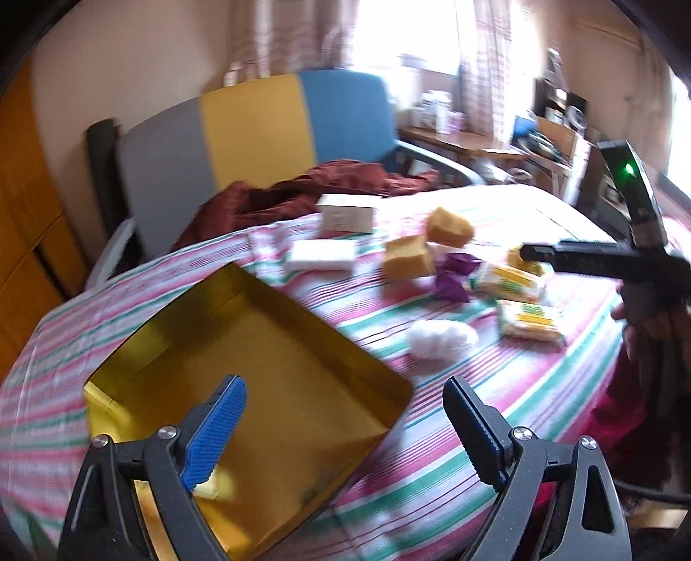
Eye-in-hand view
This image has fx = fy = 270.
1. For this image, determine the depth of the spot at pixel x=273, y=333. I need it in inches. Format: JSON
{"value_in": 12.1}
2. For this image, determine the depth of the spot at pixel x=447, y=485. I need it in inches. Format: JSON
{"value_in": 6.8}
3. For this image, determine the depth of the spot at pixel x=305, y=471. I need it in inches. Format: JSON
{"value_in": 7.7}
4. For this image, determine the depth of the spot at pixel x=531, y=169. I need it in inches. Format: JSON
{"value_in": 56.0}
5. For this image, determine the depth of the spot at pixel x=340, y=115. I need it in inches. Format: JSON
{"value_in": 33.8}
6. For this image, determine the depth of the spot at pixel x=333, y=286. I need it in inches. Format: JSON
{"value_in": 14.1}
